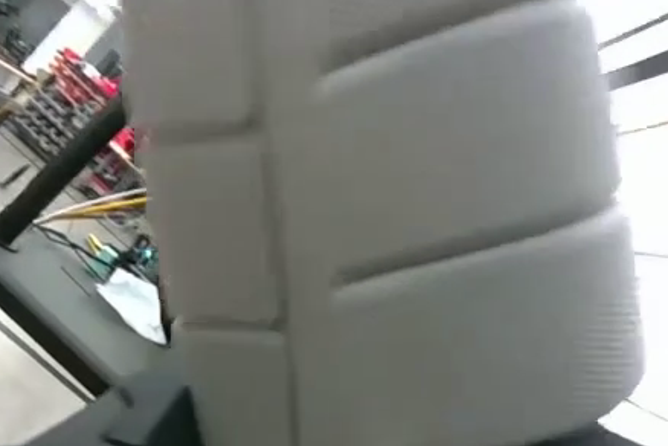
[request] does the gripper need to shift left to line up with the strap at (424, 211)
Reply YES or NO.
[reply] NO
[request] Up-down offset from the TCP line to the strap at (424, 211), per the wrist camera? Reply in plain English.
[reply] In the gripper's own frame, the strap at (424, 211)'s up/down displacement from the approach line is 3.9 cm up.
